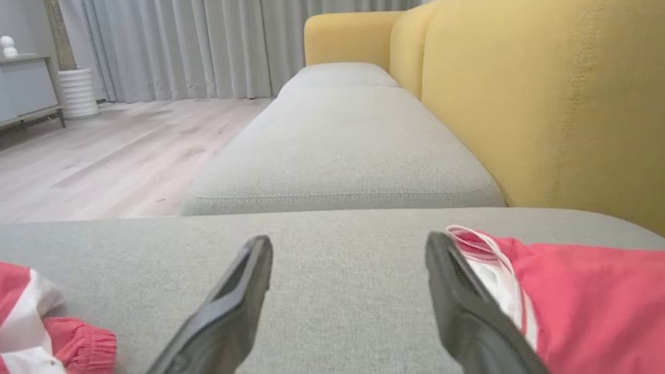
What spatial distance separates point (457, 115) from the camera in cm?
104.0

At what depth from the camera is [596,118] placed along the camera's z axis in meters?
0.522

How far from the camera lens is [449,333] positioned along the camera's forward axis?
8.2 cm

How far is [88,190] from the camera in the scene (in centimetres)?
161.6

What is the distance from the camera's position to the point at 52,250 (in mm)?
393

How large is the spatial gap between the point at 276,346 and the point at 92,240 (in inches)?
11.02

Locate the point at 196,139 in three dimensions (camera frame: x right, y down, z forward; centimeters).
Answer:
(-79.8, -27.2, 231.8)

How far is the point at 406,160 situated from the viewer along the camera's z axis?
2.252ft

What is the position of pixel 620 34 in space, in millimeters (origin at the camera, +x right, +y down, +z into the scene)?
(365, -193, 484)

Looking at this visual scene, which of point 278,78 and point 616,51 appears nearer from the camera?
point 616,51

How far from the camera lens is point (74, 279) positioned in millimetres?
331

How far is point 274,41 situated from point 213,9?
57.1 cm

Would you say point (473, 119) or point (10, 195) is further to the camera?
point (10, 195)

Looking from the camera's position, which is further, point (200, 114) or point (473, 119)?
point (200, 114)

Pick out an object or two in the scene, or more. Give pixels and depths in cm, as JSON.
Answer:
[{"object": "yellow backrest", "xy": [586, 83], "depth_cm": 51.5}]

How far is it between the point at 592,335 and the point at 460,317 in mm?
201

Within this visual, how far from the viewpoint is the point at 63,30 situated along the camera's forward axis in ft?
9.908

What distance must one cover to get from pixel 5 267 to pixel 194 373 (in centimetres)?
27.3
